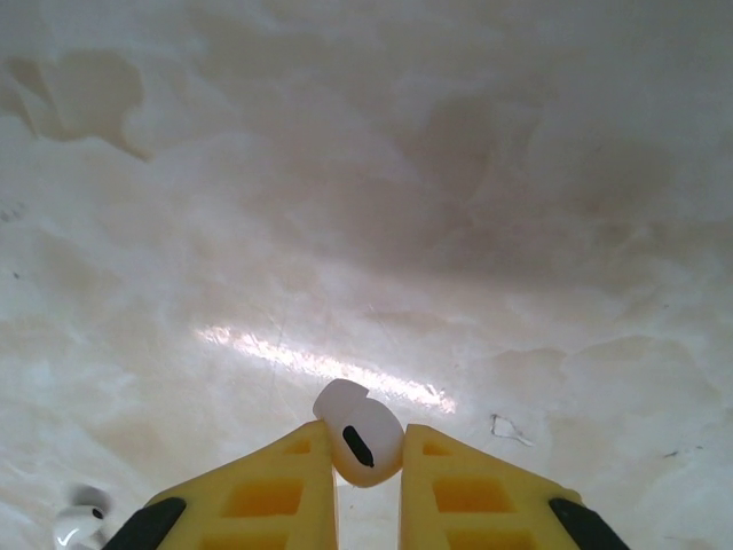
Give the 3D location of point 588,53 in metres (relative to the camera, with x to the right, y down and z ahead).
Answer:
(0.055, -0.056, 0.110)

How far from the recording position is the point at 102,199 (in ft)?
0.445

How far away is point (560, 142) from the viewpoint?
0.382ft

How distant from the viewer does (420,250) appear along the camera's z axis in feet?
0.424

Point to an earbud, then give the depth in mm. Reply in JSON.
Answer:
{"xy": [78, 518], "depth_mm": 167}

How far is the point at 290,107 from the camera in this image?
0.399 feet

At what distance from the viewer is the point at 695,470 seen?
0.459 feet

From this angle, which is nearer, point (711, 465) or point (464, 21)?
point (464, 21)

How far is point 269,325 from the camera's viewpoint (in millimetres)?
142

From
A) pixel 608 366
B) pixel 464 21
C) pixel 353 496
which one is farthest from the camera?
pixel 353 496

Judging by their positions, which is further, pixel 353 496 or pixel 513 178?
pixel 353 496

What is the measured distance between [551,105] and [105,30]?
0.120m

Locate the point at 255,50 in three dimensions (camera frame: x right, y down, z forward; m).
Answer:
(-0.029, -0.060, 0.118)

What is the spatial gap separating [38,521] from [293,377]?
0.131 m

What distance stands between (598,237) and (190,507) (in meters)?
0.115

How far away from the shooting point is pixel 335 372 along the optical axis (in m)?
0.144

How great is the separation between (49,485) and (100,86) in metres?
0.150

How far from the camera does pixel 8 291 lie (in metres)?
0.149
